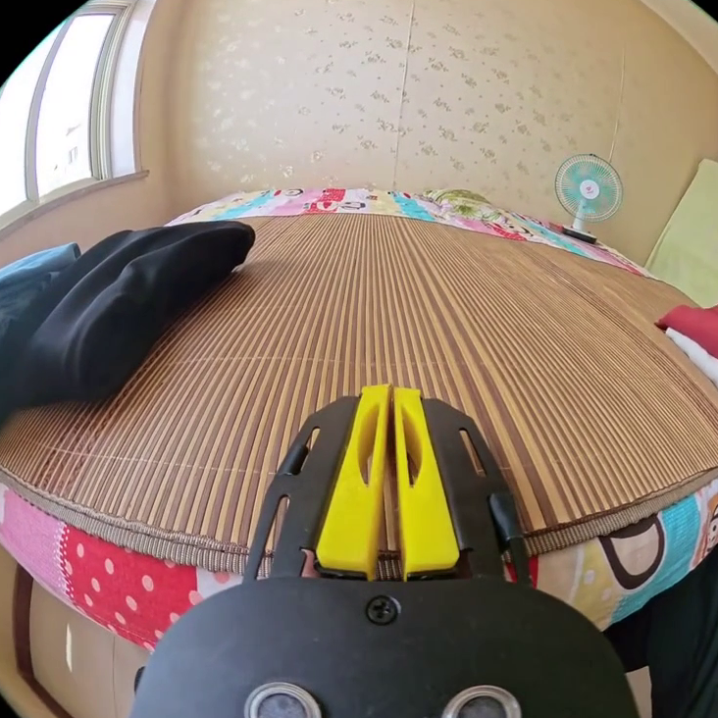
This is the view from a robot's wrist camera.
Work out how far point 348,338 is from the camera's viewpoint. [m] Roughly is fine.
0.24 meters

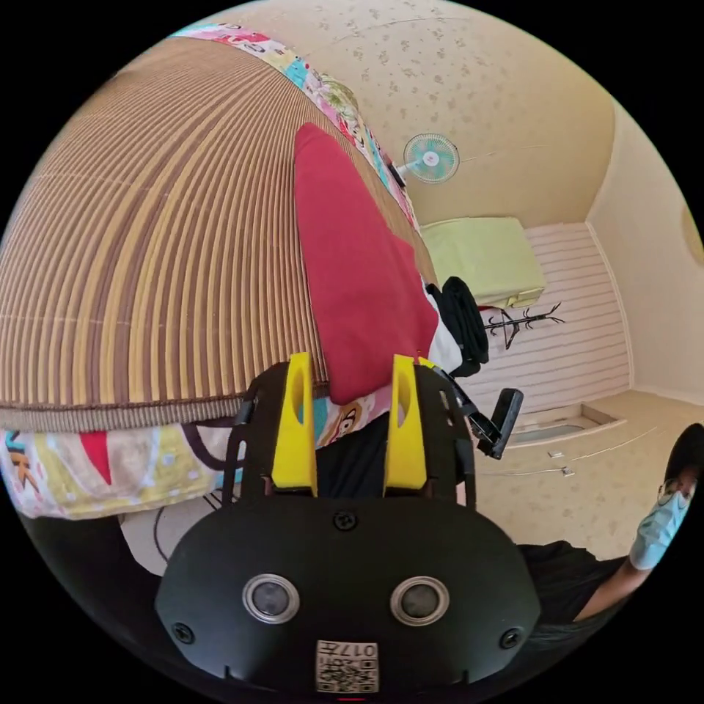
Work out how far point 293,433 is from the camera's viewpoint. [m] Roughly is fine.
0.08 meters

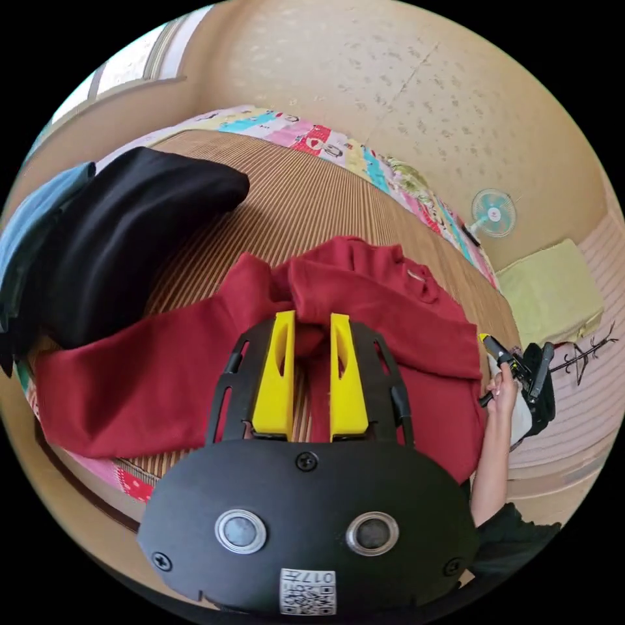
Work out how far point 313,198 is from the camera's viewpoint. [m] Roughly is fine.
0.37 meters

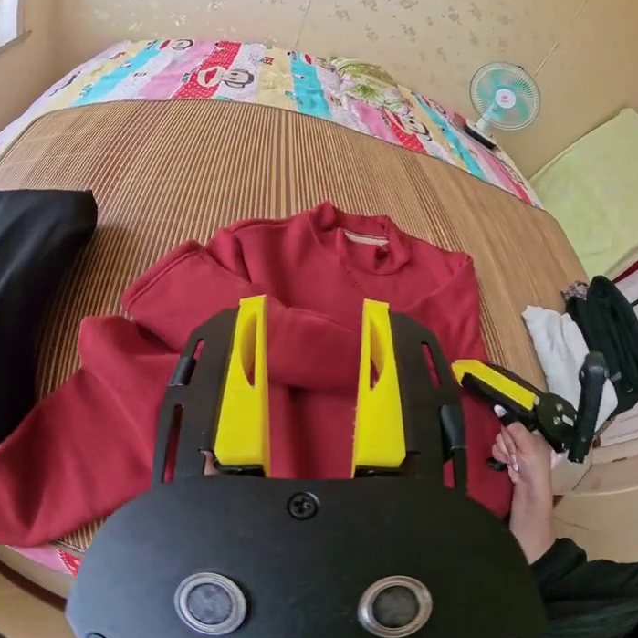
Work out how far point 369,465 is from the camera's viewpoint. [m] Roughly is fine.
0.06 meters

